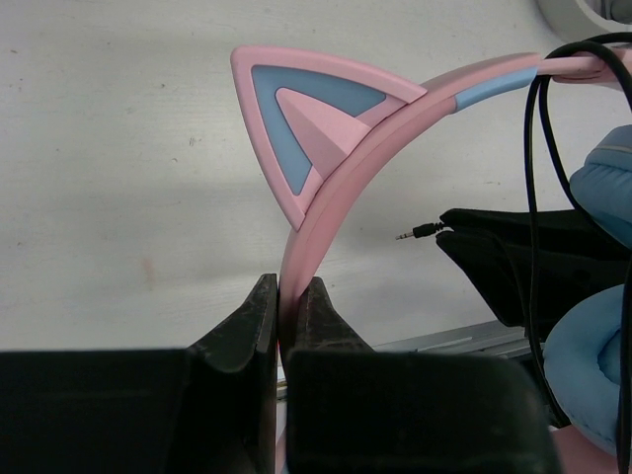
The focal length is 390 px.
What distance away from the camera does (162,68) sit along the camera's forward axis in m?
0.29

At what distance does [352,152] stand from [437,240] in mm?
164

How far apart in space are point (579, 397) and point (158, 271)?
11.04 inches

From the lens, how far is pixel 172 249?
1.021 ft

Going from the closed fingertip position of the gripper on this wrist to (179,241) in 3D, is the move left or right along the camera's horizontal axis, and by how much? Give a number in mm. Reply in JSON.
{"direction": "left", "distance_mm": 99}

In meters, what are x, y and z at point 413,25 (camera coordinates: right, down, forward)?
(0.096, -0.198, 0.353)

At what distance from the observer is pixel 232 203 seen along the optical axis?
32.2cm

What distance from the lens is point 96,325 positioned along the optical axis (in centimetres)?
30.0

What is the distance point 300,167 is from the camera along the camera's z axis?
0.359 feet

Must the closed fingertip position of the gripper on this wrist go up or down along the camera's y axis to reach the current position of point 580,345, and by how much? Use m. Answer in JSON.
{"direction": "down", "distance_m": 0.030}

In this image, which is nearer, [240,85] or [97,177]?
[240,85]

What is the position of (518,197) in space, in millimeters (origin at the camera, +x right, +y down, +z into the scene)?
(232, -48, 425)

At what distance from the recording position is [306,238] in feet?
0.38

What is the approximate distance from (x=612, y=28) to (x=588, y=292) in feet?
1.03

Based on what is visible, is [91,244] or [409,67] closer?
[91,244]

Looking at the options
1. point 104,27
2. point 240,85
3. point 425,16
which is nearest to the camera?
point 240,85

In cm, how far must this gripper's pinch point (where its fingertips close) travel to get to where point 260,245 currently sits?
18.9

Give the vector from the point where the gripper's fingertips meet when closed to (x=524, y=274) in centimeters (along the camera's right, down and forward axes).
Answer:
(13.3, 0.3, 7.8)

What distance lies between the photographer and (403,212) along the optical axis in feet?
1.24

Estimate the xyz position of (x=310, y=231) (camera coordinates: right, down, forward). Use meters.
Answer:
(0.001, -0.003, 0.114)

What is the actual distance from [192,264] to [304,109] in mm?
241

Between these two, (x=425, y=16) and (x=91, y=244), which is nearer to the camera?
(x=91, y=244)

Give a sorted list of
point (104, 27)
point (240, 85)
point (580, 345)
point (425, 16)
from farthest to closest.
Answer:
1. point (425, 16)
2. point (104, 27)
3. point (580, 345)
4. point (240, 85)

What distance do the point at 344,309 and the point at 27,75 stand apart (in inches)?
12.16

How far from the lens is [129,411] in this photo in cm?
3.2

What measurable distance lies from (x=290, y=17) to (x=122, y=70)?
0.14 metres

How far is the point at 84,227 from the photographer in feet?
0.94
